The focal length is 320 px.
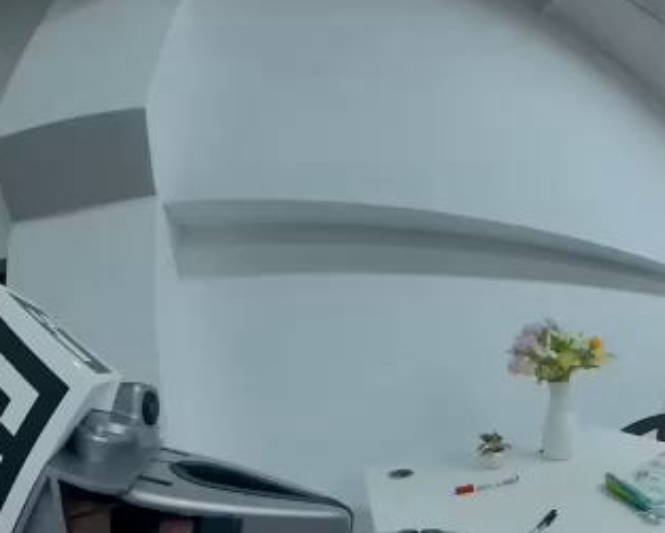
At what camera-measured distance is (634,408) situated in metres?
1.08

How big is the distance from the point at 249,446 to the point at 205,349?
0.948 ft

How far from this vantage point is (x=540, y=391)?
995mm

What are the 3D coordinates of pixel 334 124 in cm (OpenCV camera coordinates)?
(-0.6, -41.1, 96.7)

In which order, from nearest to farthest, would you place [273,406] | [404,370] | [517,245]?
[273,406], [404,370], [517,245]

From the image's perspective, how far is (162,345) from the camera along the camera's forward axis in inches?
27.83

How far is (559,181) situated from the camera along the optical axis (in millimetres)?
1138

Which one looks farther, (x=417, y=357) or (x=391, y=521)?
(x=417, y=357)

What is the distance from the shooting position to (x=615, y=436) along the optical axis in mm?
588

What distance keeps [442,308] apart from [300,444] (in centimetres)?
62.3

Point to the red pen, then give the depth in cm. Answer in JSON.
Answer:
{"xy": [474, 489], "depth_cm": 48.8}

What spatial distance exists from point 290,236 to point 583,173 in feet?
4.19

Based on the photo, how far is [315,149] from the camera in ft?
3.04

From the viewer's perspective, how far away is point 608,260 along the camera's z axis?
1268 millimetres

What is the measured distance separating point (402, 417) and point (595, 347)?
59.3cm

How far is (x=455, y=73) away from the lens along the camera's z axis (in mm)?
1168

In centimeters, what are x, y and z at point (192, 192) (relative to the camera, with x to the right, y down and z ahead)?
(-34.1, -18.9, 82.6)

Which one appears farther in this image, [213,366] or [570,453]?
[213,366]
